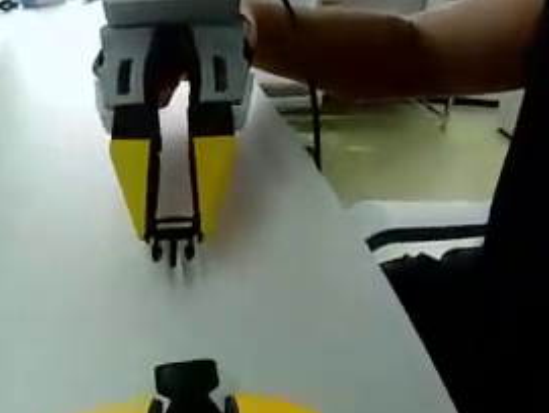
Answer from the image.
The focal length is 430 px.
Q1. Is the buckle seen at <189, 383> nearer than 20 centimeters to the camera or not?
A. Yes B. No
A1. A

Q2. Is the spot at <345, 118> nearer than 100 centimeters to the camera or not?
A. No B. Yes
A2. A

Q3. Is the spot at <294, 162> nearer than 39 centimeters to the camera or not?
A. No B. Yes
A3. B

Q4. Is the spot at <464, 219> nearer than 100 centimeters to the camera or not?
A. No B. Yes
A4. B

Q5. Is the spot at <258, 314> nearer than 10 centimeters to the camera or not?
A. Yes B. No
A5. B

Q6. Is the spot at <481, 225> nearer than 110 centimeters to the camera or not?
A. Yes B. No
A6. A

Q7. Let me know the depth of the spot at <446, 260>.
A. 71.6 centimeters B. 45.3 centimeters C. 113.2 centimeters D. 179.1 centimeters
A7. B

